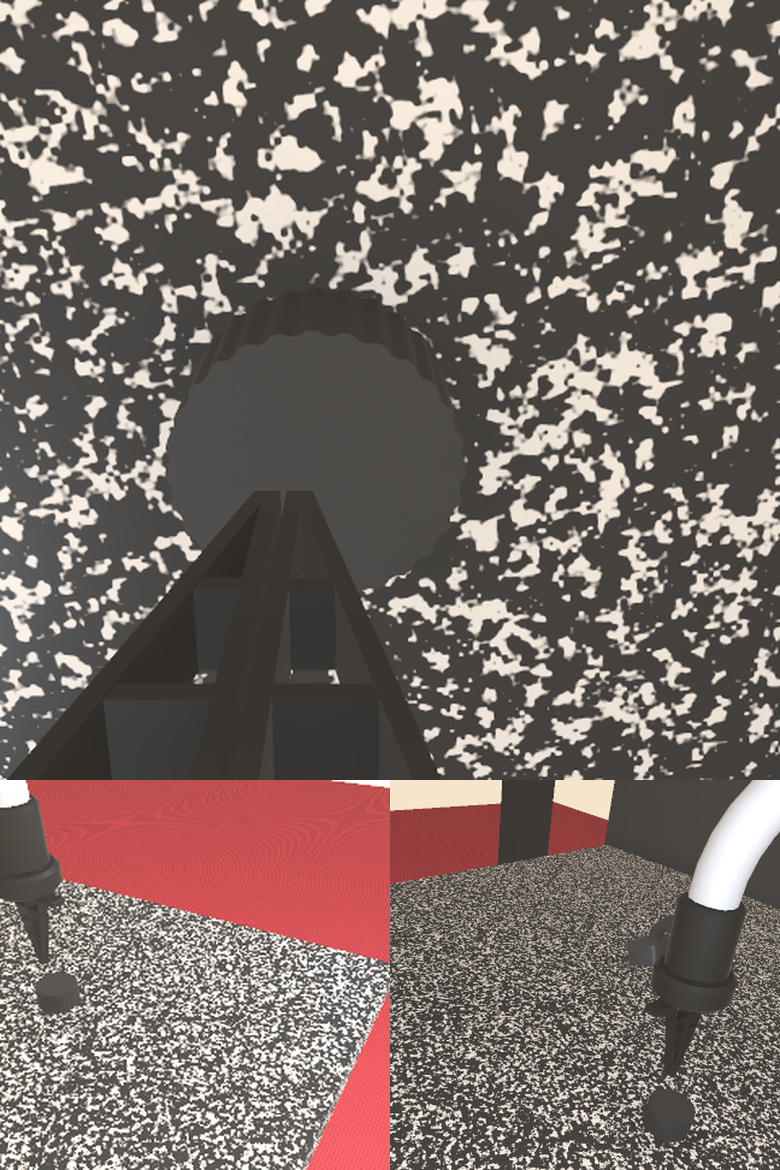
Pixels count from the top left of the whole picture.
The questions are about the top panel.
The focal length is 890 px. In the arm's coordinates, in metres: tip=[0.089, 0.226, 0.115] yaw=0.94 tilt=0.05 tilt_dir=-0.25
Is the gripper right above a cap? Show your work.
Cap: at (322, 427)
Where the gripper would land: (298, 408)
Offset right in the image ~ 0.004 m
Offset up in the image ~ -0.003 m
Image right, in the arm's axes = (cos(yaw), sin(yaw)) = (cos(0.94), sin(0.94)) = (0.590, 0.808)
Image up, in the arm's axes = (-sin(yaw), cos(yaw)) = (-0.808, 0.590)
Move = offset right * image right + offset up * image up = 0.004 * (0.590, 0.808) + (-0.003) * (-0.808, 0.590) = (0.005, 0.001) m
Target = tip + move = (0.089, 0.226) + (0.005, 0.001) = (0.094, 0.227) m
Length of the move = sqrt(0.005**2 + 0.001**2) = 0.005 m
Lined up (within 0.02 m)? 0.005 < 0.02, so yes
